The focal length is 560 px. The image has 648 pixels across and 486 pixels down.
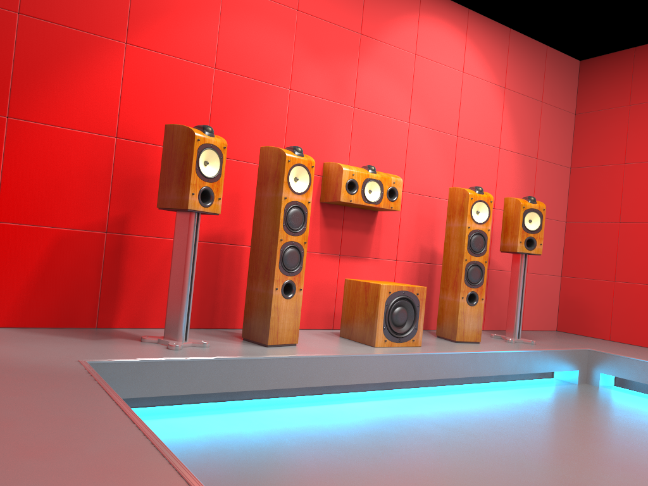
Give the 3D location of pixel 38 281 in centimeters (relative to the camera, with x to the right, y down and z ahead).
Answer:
(-140, 19, 276)

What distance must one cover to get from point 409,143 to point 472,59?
0.96 meters

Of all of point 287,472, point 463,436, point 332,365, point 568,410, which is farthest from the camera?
point 568,410

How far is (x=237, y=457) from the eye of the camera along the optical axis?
199 centimetres

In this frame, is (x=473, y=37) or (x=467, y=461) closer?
(x=467, y=461)

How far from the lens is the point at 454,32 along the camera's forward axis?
14.0 feet

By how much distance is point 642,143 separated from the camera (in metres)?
4.64

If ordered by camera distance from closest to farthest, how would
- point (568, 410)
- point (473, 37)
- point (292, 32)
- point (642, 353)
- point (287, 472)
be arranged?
point (287, 472) → point (568, 410) → point (292, 32) → point (642, 353) → point (473, 37)

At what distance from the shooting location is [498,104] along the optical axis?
4.59 m

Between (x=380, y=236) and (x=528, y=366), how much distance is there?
4.25ft

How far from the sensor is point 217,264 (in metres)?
3.28

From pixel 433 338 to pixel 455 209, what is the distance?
2.91 feet

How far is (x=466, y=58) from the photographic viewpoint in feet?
14.3

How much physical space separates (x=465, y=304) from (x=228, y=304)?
1.54m

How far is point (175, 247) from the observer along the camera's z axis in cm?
270

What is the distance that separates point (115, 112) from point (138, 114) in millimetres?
117

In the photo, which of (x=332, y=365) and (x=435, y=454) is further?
(x=332, y=365)

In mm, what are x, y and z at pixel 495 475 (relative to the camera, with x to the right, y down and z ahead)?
(627, 852, 2055)

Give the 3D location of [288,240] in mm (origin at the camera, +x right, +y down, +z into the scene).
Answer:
(-184, -11, 2892)

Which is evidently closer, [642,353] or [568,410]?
[568,410]

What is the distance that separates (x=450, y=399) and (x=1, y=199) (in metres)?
2.54

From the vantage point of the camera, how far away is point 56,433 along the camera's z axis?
1.37 metres

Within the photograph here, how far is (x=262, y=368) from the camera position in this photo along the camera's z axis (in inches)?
101
